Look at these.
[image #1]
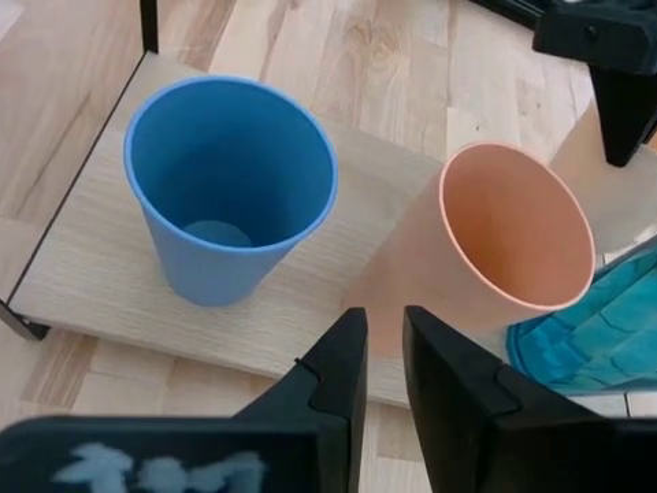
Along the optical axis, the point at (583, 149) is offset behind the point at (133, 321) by 5.7 cm.
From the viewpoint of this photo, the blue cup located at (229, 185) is 24.3 cm away.
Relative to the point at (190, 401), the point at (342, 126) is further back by 7.5 cm.
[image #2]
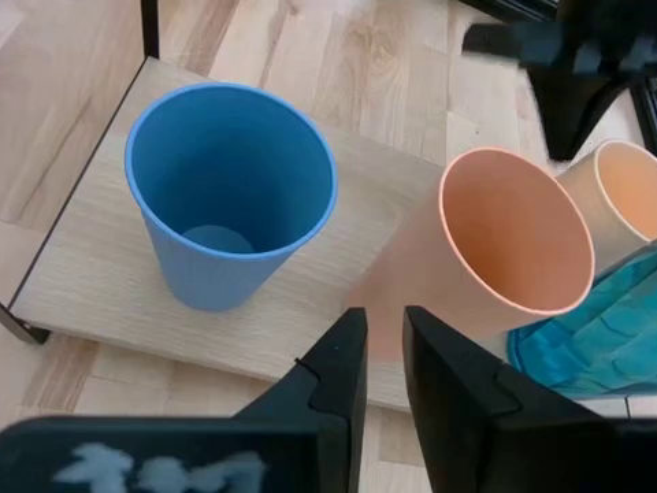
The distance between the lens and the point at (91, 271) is 23.9 cm.
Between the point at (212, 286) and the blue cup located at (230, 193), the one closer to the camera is the point at (212, 286).
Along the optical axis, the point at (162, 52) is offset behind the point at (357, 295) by 11.5 cm.
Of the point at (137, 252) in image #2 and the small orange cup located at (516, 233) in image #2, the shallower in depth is the small orange cup located at (516, 233) in image #2.
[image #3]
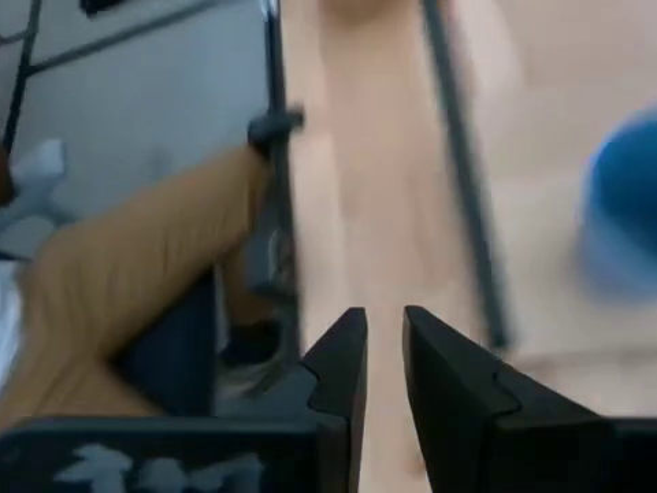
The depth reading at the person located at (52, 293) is 62.7 cm.
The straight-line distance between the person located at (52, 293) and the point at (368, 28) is 54.6 cm.
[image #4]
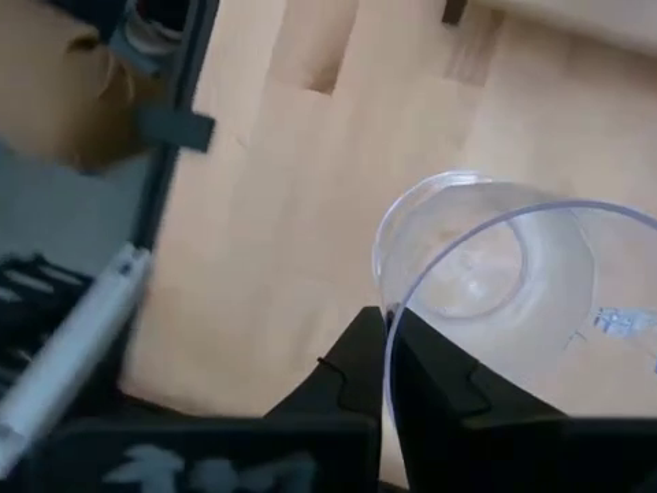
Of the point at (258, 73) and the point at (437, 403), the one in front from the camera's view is the point at (437, 403).
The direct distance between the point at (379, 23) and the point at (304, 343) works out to 22.1 cm.
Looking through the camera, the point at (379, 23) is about 28.7 cm away.
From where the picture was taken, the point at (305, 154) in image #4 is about 30.1 cm away.
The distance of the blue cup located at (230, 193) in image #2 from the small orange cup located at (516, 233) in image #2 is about 15.2 cm.
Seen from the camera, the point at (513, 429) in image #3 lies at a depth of 5.2 cm.
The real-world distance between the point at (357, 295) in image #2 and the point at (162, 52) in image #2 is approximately 27.1 cm.
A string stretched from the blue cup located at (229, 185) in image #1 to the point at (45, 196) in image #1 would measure 13.6 cm.
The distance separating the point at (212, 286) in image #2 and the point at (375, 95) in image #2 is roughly 30.7 cm.
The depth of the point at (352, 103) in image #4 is 29.4 cm.
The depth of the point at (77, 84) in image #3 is 193.3 cm.
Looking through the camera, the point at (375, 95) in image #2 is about 43.8 cm away.
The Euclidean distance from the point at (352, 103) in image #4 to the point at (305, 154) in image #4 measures 4.5 cm.
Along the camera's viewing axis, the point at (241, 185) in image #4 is 30.9 cm out.
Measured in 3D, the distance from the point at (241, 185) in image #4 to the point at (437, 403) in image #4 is 26.3 cm.
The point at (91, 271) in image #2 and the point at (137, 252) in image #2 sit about 2.5 cm from each other.
